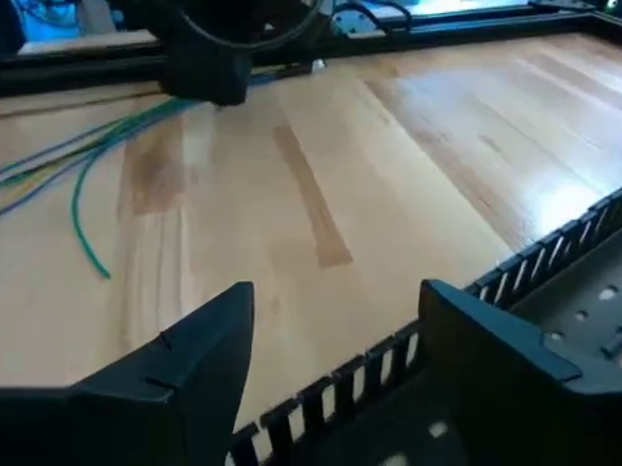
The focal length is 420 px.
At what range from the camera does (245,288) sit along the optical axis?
0.096 meters

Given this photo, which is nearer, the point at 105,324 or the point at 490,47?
the point at 105,324

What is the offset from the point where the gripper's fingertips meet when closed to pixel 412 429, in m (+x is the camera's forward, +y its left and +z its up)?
(0.054, -0.028, -0.059)

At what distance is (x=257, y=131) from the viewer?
0.355 m

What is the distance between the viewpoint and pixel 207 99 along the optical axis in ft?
1.060

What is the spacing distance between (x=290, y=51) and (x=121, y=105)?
18.5 cm

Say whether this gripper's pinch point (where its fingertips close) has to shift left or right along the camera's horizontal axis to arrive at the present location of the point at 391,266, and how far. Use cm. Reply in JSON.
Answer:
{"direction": "right", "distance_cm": 3.4}

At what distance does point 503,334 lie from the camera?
0.073 meters

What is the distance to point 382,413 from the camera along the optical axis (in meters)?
0.168

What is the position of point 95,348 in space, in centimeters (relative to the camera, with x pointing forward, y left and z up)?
(20.3, 10.4, -5.6)

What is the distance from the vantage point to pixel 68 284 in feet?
0.768

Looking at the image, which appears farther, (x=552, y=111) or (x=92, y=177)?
(x=552, y=111)

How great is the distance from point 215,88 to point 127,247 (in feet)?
0.459

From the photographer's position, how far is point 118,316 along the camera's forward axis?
217 millimetres

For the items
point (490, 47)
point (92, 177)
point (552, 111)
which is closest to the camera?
point (92, 177)

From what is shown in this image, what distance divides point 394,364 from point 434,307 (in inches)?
3.14

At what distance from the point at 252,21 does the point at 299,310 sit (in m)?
0.250

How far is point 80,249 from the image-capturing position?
0.255 metres

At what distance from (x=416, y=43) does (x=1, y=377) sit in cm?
48.7

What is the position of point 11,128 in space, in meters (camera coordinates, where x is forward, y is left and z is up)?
(0.371, 0.267, 0.093)

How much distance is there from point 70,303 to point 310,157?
0.613ft

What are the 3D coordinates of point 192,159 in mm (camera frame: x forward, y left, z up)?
(326, 92, 57)

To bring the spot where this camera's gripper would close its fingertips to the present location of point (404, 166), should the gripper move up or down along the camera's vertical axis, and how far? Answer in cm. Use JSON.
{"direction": "up", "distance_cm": 6.7}

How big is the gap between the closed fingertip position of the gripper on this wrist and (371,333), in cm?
10.1

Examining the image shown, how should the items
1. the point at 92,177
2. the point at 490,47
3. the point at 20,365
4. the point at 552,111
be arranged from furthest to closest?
the point at 490,47 > the point at 552,111 > the point at 92,177 > the point at 20,365

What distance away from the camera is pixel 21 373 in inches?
7.61
